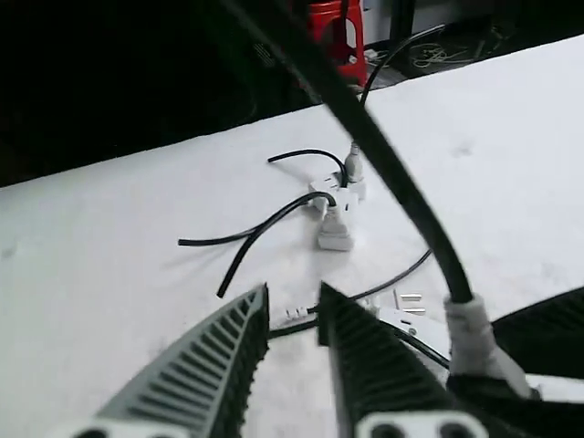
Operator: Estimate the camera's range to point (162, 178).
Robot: 49.6cm or so.
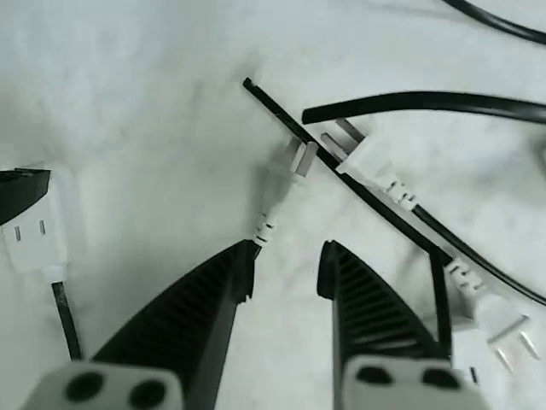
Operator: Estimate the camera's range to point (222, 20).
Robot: 19.5cm or so.
